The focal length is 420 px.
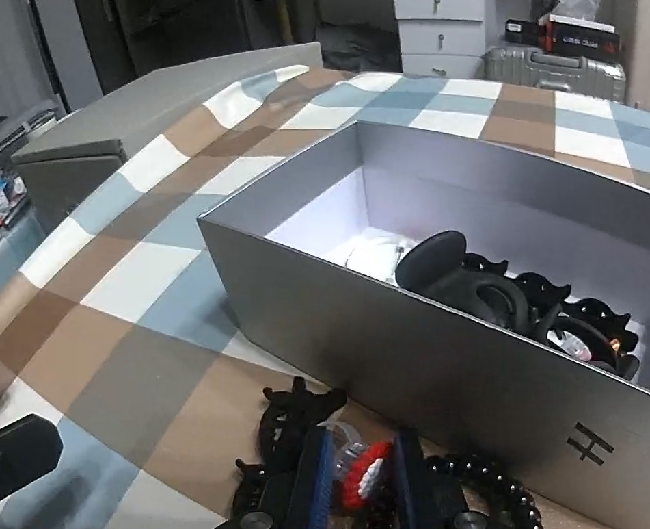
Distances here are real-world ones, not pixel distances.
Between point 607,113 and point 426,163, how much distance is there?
1.073 ft

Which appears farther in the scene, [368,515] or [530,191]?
[530,191]

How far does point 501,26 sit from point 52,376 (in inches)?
76.63

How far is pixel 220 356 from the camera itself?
179mm

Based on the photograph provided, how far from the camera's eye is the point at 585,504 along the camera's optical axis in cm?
9.2

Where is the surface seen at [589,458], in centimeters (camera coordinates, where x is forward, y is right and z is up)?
(8.3, 6.7, -4.7)

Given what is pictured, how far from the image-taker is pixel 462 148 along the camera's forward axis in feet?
0.550

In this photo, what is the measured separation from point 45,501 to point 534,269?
241mm

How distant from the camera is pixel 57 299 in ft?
0.813

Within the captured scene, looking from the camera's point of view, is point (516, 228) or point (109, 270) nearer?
point (516, 228)

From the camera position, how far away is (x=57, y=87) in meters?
2.437

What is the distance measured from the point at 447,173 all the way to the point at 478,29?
1517 millimetres

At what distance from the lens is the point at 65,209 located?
52.8 centimetres

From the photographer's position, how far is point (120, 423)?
0.159 meters

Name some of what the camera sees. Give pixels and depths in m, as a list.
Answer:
- silver open box (504, 397): 0.093 m
- low side table (9, 246): 0.630 m

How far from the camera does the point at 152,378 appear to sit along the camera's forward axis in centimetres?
17.6

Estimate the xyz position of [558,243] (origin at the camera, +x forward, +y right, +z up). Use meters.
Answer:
(0.158, 0.097, 0.012)

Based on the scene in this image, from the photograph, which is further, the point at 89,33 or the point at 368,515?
the point at 89,33
